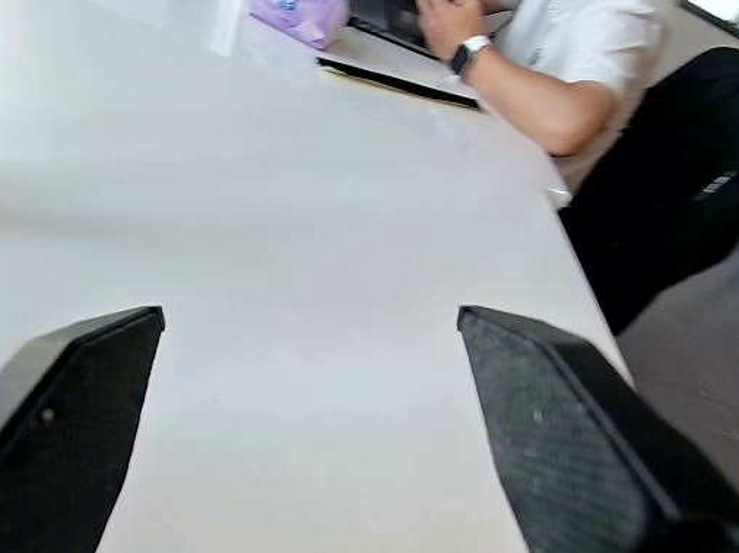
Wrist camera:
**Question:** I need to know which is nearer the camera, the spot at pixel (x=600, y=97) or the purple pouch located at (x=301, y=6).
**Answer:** The purple pouch located at (x=301, y=6).

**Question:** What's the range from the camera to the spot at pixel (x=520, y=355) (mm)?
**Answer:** 76 mm.

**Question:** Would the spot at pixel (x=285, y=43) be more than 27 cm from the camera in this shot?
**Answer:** Yes.

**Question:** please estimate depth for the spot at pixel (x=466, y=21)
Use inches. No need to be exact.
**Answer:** 29 in.

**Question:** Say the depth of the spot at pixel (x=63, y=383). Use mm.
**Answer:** 60 mm.

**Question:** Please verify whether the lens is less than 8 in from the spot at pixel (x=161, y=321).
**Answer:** Yes.

